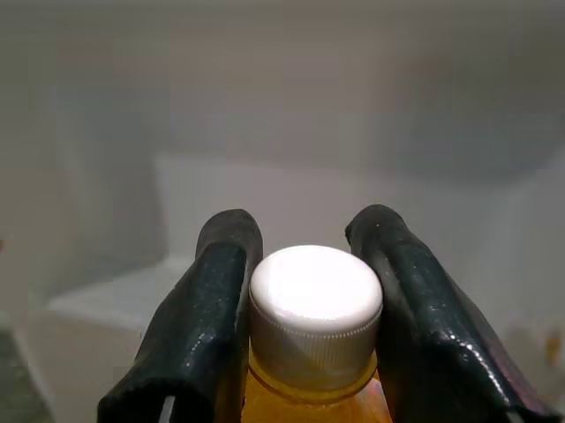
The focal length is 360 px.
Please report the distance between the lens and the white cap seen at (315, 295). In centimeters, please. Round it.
I'd say 7 cm.

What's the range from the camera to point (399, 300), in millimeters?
About 65 mm from the camera.

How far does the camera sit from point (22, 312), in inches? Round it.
Point (22, 312) sits about 11 in away.

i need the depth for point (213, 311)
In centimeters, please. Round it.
6 cm from the camera.

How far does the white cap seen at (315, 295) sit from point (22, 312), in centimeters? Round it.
About 30 cm.

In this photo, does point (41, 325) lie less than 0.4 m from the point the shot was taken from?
yep

